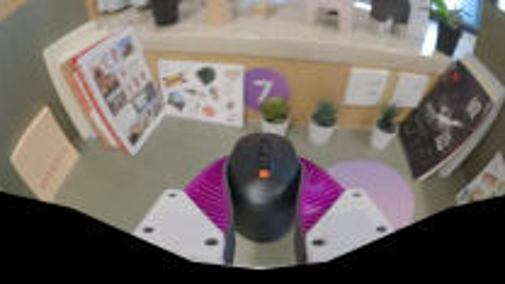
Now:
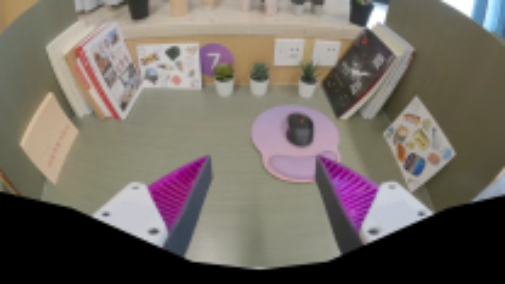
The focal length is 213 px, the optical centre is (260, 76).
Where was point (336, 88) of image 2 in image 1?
[416, 138]
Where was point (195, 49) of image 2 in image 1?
[237, 74]
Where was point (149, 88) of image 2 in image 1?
[173, 117]
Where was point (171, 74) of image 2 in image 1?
[202, 102]
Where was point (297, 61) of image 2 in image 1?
[375, 100]
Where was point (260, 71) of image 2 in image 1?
[328, 113]
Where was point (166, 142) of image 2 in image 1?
hidden
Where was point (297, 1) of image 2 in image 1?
[378, 16]
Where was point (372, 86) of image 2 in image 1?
[463, 140]
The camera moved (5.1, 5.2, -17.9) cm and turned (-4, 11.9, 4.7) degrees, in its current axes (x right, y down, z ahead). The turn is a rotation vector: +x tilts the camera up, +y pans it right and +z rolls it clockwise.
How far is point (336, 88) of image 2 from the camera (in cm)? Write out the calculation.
In image 1: (416, 138)
Lens distortion: too large to triangulate
Estimated depth ≈ 63.3 cm
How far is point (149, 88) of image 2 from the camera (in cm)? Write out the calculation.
In image 1: (173, 117)
Lens distortion: too large to triangulate
Estimated depth ≈ 64.7 cm
